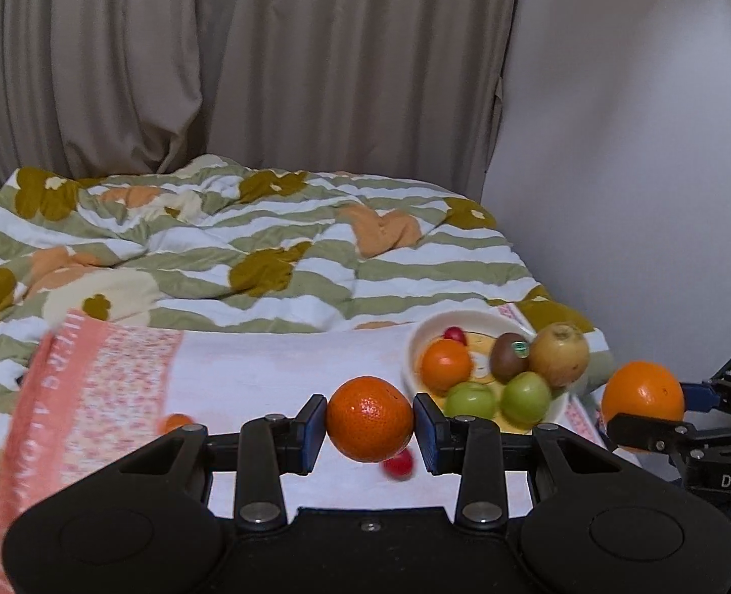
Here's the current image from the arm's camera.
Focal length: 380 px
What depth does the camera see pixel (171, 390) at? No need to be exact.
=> Pixel (171, 390) sits about 36 centimeters away.
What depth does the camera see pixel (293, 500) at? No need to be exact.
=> Pixel (293, 500) sits about 29 centimeters away.
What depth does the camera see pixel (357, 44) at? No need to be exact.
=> Pixel (357, 44) sits about 111 centimeters away.
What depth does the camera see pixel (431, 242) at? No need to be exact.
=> Pixel (431, 242) sits about 101 centimeters away.
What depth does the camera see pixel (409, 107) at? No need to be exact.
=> Pixel (409, 107) sits about 133 centimeters away.
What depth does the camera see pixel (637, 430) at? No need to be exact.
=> Pixel (637, 430) sits about 15 centimeters away.
